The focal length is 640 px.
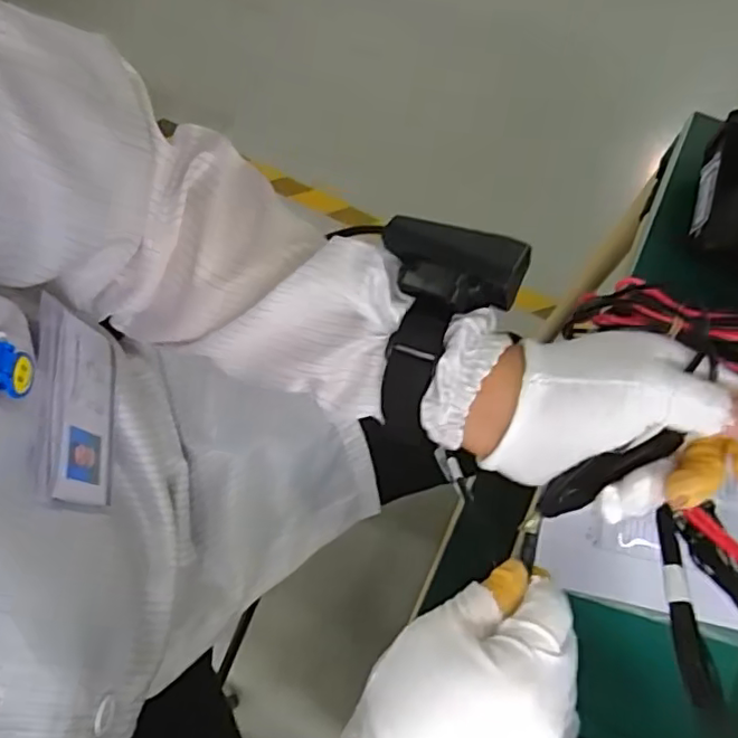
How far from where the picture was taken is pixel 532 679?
265 millimetres

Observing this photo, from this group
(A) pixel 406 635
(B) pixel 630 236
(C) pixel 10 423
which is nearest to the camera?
(C) pixel 10 423

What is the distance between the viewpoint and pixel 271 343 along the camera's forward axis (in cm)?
32.2

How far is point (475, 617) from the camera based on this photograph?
0.299 metres

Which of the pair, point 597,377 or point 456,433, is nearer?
point 597,377

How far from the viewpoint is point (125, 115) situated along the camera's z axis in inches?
11.39

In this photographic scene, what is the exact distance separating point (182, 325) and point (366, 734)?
21.1cm

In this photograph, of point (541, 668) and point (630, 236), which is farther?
point (630, 236)

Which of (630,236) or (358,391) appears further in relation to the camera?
(630,236)

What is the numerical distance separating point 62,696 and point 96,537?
0.235 feet

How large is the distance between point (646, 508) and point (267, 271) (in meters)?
0.209

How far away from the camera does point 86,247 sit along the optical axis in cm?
29.1

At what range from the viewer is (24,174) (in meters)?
0.249

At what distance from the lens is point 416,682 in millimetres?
280

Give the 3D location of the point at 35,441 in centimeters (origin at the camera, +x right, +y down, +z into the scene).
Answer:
(-14.5, 3.1, 28.1)

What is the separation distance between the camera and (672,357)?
0.964 ft

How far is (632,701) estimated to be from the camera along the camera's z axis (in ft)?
1.254

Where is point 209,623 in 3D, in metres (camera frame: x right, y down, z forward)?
(-0.106, 0.170, 0.435)

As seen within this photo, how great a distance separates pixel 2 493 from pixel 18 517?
15 millimetres

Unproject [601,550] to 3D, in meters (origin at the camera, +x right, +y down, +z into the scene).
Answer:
(0.146, 0.114, 0.407)

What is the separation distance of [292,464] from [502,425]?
20.9 cm

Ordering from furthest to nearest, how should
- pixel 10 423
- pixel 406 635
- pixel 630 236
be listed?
1. pixel 630 236
2. pixel 406 635
3. pixel 10 423

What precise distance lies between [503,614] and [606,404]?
0.355 ft
